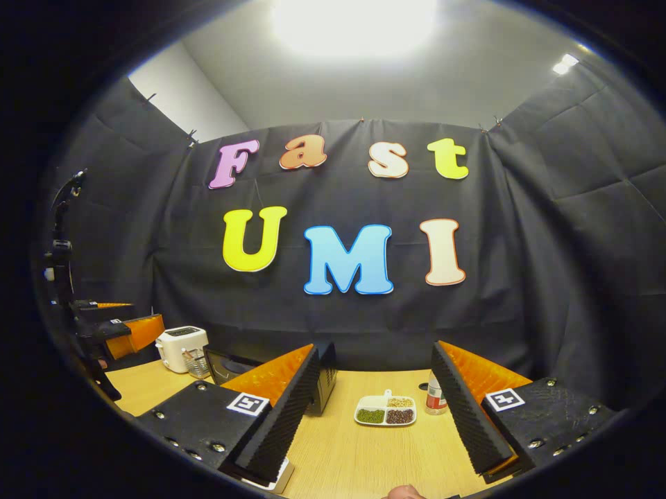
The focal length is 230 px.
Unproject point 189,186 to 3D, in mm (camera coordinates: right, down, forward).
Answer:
(-816, -392, 1005)

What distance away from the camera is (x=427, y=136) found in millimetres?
844

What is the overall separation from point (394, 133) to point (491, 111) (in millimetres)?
1523

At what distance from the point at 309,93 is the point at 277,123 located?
0.622 m

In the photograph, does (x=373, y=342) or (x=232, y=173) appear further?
(x=232, y=173)

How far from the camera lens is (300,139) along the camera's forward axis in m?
0.945

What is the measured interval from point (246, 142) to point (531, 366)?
176.3cm

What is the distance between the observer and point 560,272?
1.421 ft

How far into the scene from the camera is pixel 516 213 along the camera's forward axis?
647 millimetres

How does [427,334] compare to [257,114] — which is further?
[257,114]

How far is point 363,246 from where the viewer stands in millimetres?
774

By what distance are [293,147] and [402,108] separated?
1.527 meters

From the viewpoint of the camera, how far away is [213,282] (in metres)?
0.881

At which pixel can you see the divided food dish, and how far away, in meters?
(385, 409), 0.412 meters

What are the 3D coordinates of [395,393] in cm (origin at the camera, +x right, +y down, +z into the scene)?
(16.1, 47.8, 50.3)

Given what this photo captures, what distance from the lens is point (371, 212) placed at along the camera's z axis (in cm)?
80.0

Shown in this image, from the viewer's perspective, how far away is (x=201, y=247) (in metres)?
0.925

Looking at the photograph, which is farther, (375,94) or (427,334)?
(375,94)
